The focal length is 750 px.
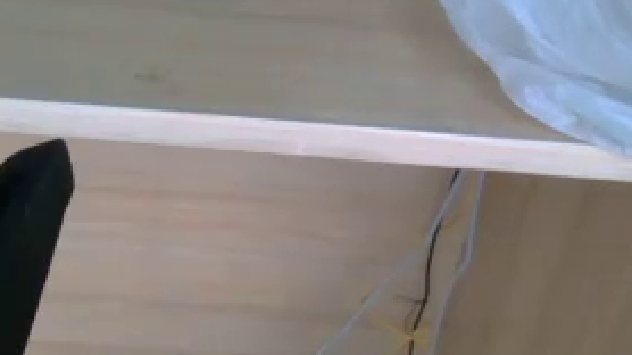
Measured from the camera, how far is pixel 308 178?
96.3cm

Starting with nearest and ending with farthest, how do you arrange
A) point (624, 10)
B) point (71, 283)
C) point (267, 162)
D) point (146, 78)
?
1. point (624, 10)
2. point (146, 78)
3. point (267, 162)
4. point (71, 283)

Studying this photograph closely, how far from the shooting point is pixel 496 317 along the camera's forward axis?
841mm

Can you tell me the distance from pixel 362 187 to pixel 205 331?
0.35 m

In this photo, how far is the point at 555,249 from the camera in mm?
697

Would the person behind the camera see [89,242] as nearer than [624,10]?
No

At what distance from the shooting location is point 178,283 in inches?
41.95

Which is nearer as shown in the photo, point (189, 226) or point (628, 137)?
point (628, 137)

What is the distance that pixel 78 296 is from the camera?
3.552ft

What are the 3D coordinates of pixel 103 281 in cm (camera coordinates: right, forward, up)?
(-30.9, 106.5, -15.2)

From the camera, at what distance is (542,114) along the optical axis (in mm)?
349

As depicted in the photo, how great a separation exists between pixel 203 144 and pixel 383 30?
0.489 feet

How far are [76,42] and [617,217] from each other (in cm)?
42.6

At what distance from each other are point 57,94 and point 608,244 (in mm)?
447

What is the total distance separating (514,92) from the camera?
35.5cm

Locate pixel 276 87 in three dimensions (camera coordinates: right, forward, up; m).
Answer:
(-0.021, 0.372, 0.044)

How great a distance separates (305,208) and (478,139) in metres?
0.65

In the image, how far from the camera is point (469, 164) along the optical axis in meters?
0.35

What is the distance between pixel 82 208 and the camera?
995 millimetres

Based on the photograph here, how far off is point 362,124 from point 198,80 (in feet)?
0.28

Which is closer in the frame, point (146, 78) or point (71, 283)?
point (146, 78)

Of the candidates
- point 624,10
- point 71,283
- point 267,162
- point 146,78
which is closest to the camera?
point 624,10

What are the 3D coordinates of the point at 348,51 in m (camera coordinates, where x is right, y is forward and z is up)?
(0.017, 0.414, 0.069)
